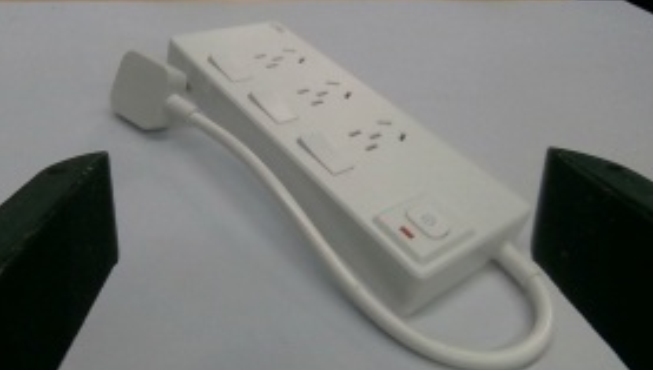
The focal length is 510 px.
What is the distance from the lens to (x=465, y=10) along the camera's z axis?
53.1cm

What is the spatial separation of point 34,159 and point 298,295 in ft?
0.472

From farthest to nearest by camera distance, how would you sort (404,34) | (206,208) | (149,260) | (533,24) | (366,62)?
(533,24)
(404,34)
(366,62)
(206,208)
(149,260)

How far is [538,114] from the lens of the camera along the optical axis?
386 millimetres

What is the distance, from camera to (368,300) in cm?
21.0

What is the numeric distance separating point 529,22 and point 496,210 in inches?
14.57

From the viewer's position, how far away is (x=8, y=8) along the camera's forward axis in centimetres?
33.7

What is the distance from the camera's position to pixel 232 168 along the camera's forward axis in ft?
0.864

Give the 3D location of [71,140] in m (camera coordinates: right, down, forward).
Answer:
(-0.132, -0.023, 0.251)

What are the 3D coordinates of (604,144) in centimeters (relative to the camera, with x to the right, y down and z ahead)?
(18.9, -2.8, 37.0)

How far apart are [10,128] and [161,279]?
0.127m

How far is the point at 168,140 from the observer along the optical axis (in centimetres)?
26.9

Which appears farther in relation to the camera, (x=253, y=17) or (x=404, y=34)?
(x=404, y=34)

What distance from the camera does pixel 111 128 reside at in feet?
0.872

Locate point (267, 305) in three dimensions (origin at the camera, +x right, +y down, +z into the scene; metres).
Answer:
(-0.024, 0.047, 0.206)

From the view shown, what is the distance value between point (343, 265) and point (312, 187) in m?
0.040

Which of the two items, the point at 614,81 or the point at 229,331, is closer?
the point at 229,331

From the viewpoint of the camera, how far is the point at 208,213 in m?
0.235

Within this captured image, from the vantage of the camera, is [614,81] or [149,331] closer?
[149,331]

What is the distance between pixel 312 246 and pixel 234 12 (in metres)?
0.264

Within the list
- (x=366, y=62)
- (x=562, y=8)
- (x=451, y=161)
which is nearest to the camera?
(x=451, y=161)

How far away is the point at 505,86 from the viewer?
0.410m

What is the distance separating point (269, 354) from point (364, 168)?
0.321 ft
